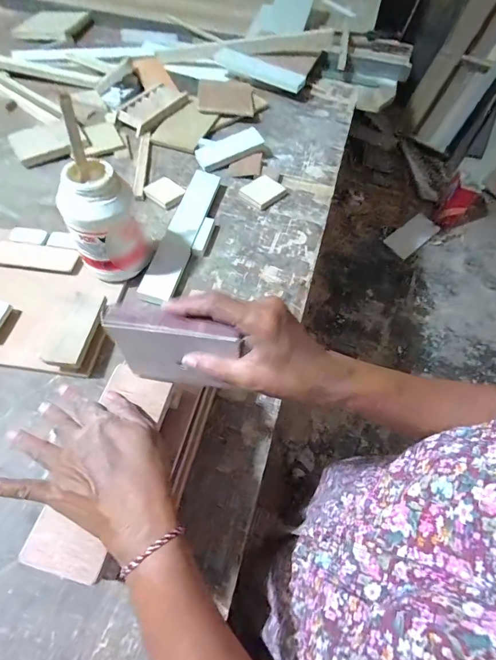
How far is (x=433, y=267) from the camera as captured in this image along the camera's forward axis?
1.944 m

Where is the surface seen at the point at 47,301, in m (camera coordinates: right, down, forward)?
(-0.308, -0.044, 0.539)

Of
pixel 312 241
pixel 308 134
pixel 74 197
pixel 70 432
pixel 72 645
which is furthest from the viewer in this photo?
pixel 308 134

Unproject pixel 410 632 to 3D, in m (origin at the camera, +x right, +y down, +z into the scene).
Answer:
(0.085, 0.159, 0.184)

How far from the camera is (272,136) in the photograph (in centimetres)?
87.1

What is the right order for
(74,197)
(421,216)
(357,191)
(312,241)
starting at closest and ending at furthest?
(74,197) → (312,241) → (421,216) → (357,191)

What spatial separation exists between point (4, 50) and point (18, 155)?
0.586 m

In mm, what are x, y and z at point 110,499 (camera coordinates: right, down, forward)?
(-93, 115, 238)

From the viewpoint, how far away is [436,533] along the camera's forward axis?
0.229 meters

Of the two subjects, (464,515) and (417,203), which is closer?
(464,515)

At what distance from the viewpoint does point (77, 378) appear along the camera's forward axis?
47.7 centimetres

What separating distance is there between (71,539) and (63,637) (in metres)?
0.179

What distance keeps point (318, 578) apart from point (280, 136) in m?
0.918

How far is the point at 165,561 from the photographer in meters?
0.232

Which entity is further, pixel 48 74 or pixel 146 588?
pixel 48 74

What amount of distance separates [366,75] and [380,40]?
0.601 ft

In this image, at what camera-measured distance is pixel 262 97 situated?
37.75 inches

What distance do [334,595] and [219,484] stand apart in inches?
8.05

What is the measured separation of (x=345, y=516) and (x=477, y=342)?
5.730 feet

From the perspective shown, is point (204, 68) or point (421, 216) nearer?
point (204, 68)

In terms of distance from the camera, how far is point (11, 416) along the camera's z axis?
17.58 inches

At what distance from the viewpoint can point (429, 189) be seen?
8.039 feet

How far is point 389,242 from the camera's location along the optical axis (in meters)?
2.105
